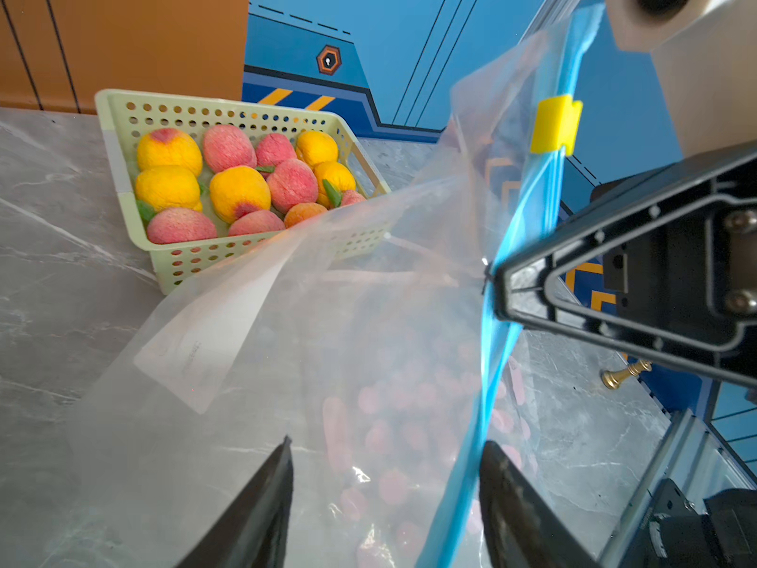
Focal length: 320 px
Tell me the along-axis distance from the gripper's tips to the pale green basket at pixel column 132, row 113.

33.2 centimeters

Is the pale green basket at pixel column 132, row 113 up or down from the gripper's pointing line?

up

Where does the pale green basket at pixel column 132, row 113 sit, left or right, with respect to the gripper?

left

